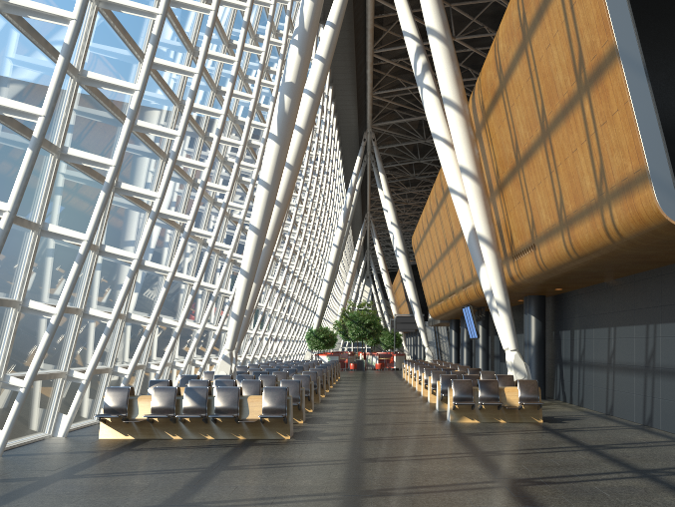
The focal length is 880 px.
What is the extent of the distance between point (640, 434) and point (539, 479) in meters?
5.94

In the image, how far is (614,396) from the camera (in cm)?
1911

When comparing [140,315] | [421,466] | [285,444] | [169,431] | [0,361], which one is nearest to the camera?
[421,466]

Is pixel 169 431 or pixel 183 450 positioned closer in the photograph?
pixel 183 450

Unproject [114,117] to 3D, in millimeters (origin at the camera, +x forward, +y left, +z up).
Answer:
(14869, 3677, 2217)

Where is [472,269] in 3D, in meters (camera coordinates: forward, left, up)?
(29.12, -4.46, -0.56)

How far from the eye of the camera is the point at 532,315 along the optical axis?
25.5 meters

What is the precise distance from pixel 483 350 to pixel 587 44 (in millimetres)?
26028

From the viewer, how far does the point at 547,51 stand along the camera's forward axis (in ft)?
47.5

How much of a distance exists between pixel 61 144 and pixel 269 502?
6563 millimetres

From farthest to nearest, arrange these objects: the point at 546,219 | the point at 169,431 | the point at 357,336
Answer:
the point at 357,336 > the point at 546,219 > the point at 169,431

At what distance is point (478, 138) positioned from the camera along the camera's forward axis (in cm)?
2242

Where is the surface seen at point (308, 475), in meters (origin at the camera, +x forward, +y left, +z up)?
(10.47, 0.35, -2.69)

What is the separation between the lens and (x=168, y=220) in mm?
19451

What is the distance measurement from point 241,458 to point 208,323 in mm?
15669

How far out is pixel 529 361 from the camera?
25.5 m

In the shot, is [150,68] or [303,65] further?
[303,65]

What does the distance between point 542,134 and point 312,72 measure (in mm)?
11224

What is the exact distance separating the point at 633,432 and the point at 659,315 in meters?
2.29

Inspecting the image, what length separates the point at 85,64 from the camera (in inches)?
519

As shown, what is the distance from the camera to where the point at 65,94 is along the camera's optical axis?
1269 centimetres

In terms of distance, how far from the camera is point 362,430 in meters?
16.1

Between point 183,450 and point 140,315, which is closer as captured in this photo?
point 183,450
